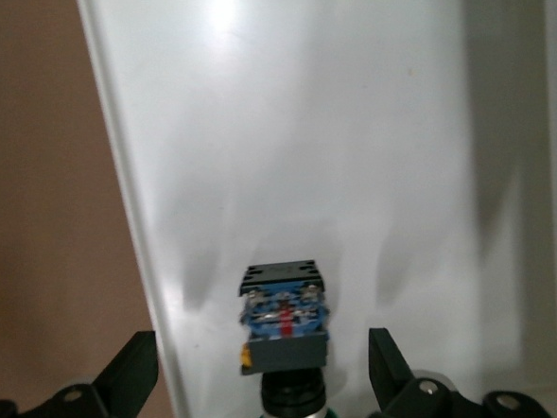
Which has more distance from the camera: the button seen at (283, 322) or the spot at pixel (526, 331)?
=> the spot at pixel (526, 331)
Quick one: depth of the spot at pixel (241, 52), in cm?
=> 18.2 cm
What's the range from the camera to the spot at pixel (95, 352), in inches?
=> 8.8 in
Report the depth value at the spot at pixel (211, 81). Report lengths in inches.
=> 7.3 in
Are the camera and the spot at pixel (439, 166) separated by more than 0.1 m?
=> yes
